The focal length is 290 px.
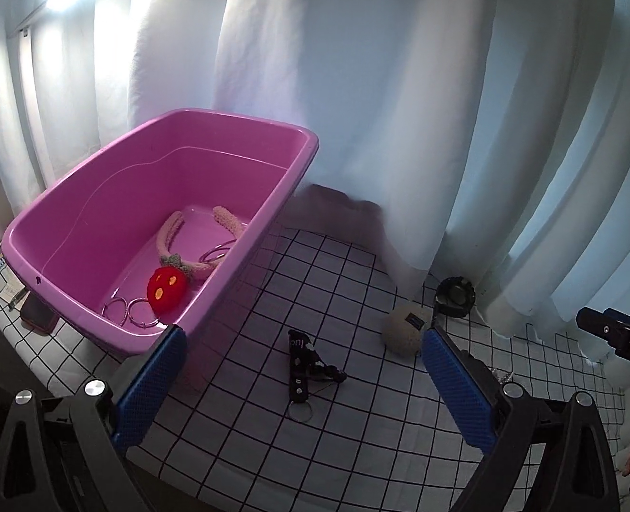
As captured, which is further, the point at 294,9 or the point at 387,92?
the point at 387,92

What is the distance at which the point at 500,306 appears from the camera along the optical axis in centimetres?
39.4

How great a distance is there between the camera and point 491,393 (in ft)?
0.222

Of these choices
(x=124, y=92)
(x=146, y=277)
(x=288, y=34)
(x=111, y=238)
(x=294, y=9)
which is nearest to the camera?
(x=294, y=9)

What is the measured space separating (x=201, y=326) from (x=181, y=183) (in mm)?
372

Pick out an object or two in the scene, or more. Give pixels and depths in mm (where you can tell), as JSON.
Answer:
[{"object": "ring", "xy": [303, 368]}, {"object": "gridded cloth", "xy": [305, 442], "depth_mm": 276}, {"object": "red plush strawberry", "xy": [169, 286], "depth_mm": 339}, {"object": "fuzzy pink headband", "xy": [165, 240], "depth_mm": 403}, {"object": "red phone", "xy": [37, 317]}, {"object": "pink tub", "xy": [80, 231], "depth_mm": 272}]

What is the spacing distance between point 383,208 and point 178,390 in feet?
1.272

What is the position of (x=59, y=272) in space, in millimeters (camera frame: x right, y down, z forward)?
(-295, 23, 244)

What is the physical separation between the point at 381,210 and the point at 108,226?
407mm

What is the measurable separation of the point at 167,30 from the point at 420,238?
45.2 cm

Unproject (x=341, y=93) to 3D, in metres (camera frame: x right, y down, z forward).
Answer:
(0.037, -0.217, 0.351)

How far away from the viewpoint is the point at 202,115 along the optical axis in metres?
0.389

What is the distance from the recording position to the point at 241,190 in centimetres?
45.9

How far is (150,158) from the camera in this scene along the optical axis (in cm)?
36.5

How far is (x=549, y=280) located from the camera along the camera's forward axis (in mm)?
317

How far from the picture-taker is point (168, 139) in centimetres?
38.6

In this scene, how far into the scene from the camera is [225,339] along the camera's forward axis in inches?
11.65

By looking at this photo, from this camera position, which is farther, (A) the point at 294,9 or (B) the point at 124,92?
(B) the point at 124,92
